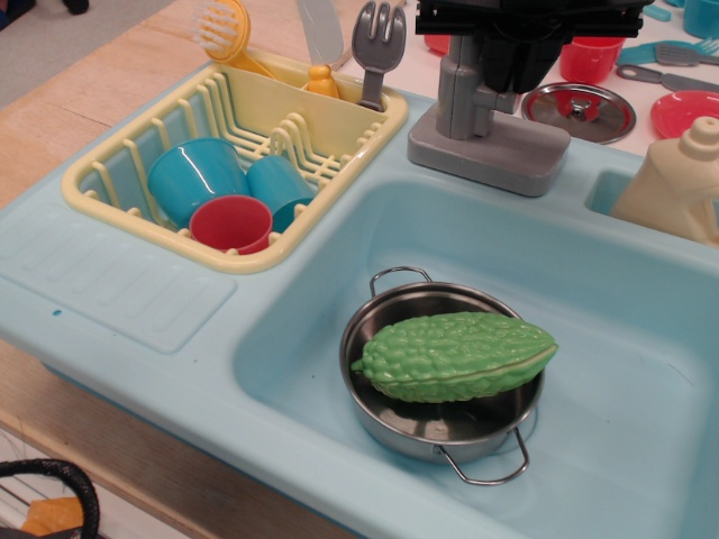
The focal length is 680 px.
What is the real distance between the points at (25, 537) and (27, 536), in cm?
0.1
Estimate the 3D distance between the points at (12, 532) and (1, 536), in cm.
0.4
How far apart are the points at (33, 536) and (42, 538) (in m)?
0.004
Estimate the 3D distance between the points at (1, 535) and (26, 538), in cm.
1.0
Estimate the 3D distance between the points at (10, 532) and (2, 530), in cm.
0.3
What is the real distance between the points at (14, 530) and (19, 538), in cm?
0.4
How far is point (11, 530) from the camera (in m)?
0.26
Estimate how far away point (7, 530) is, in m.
0.26
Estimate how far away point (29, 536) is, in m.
0.26
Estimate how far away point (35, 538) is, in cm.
25.9
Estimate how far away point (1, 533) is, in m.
0.26
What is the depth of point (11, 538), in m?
0.26
